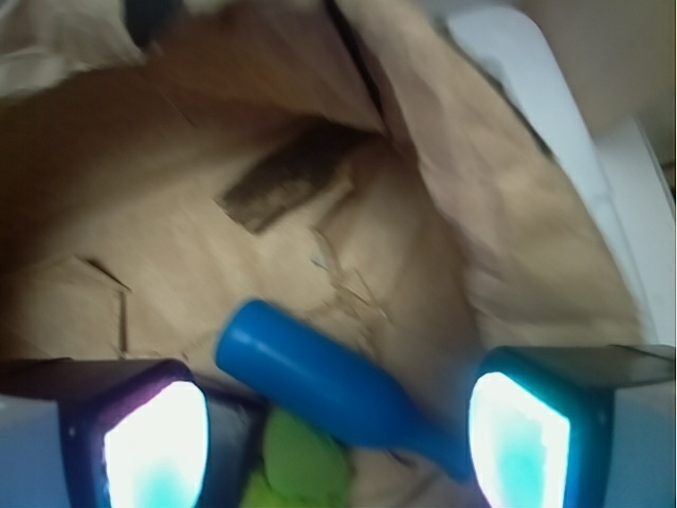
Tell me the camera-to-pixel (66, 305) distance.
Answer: about 16.1 centimetres
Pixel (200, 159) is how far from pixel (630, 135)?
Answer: about 21.1 centimetres
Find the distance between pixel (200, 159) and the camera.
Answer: about 15.9 centimetres
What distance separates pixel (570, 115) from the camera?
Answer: about 15.8 centimetres
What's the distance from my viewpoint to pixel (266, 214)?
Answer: about 15.2 centimetres
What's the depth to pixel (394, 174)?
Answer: about 15.7 centimetres
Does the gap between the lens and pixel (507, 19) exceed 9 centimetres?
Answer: yes
